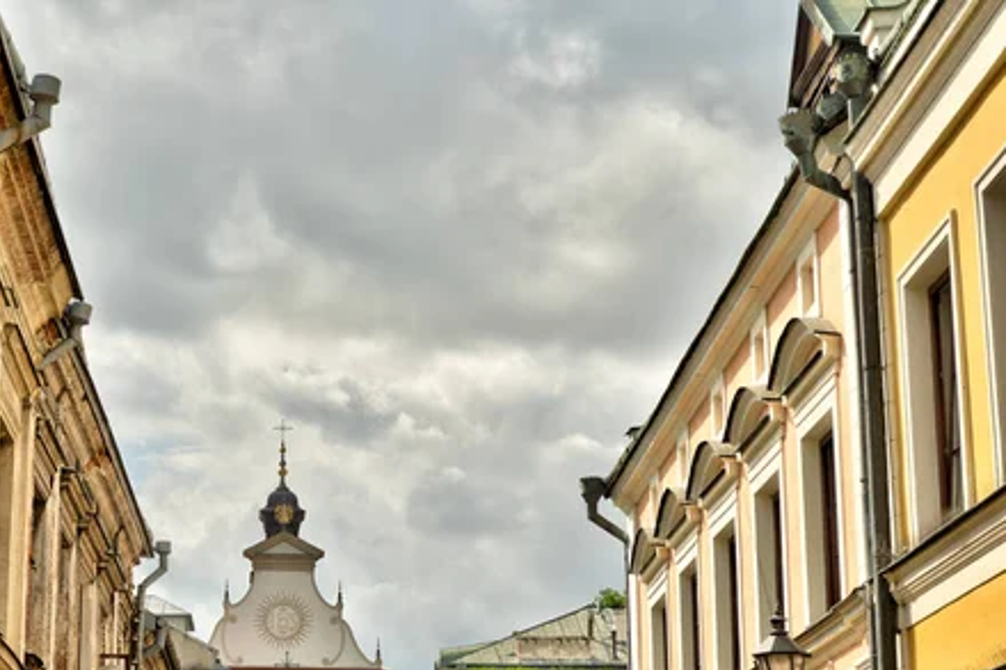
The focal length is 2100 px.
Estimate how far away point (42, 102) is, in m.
14.680
